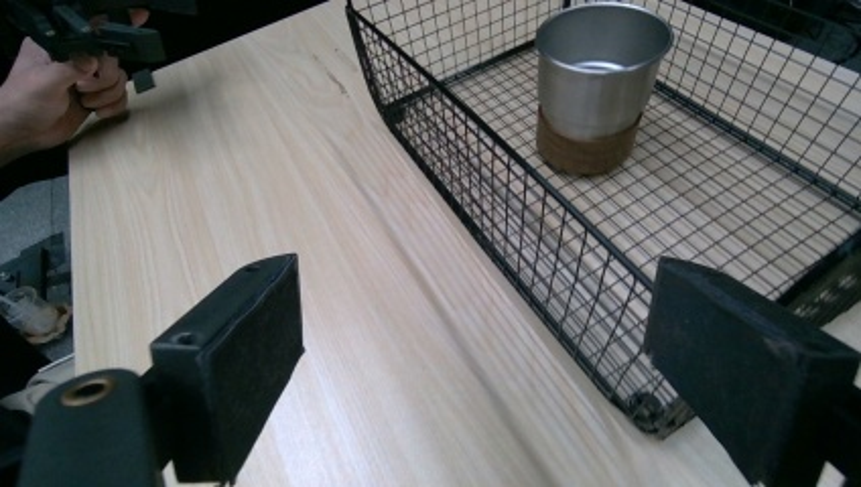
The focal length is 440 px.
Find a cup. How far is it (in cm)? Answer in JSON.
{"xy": [606, 41], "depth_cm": 30.0}
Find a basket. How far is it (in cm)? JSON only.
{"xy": [730, 193], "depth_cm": 29.3}
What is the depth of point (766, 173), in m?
0.300
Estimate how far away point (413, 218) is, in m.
0.323
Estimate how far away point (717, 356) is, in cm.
7.7
